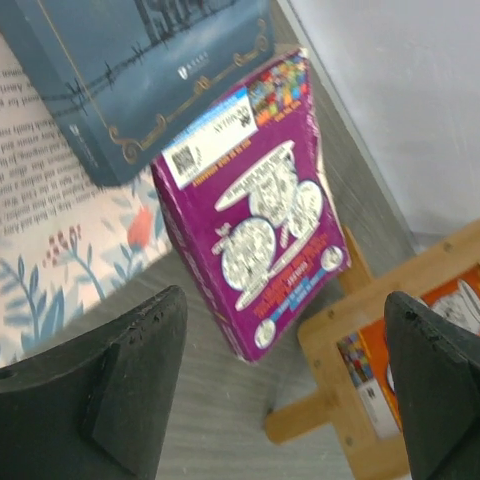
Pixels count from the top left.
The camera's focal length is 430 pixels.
[request] The orange book at [463, 300] within 40cm of the fingers' ends? Answer yes or no.
[reply] yes
[request] fingertips—the white book at [3, 244] distance (cm)?
[reply] approximately 9.9cm
[request] Side of the purple book at [248, 209] with respect to the end effector: left or right?
[reply] left
